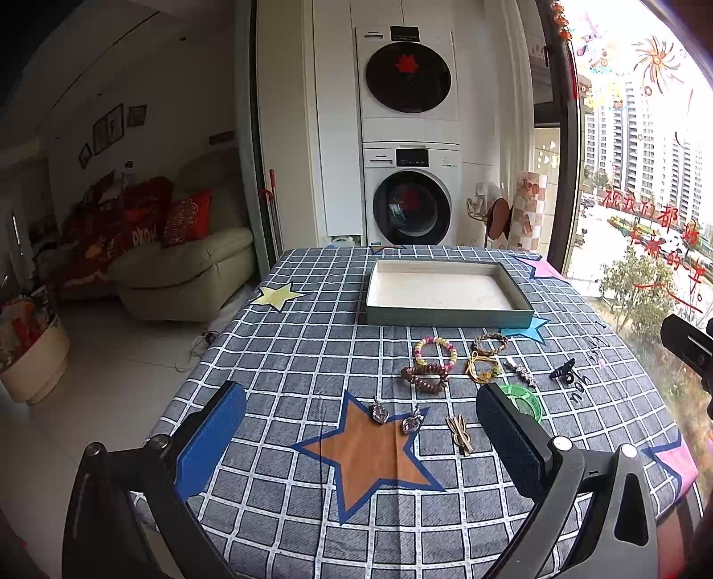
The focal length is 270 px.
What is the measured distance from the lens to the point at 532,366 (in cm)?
34.2

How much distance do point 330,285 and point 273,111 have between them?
1.163 metres

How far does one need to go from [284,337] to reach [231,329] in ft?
0.364

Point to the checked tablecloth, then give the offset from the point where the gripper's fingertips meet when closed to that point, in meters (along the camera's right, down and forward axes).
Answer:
[285, 512], offset (-0.070, 0.164, 0.070)

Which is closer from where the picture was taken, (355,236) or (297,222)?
(297,222)

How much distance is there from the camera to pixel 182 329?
4.696 feet

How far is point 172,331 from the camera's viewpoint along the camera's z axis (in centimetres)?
142.1

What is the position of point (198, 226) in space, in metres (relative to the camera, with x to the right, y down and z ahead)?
(-1.040, -0.506, 1.508)

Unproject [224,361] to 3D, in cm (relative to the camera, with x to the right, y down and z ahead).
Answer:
(-21.6, 9.1, 39.6)

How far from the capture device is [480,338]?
402 mm

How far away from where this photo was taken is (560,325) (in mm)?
414

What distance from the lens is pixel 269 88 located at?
1.051 m

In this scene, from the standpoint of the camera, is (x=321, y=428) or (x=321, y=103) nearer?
(x=321, y=428)

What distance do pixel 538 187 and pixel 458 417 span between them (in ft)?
4.159

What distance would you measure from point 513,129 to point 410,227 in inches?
36.08

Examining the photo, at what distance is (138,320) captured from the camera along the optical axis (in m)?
1.526

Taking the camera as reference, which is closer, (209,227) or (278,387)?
(278,387)

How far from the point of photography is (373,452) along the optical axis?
26.1cm
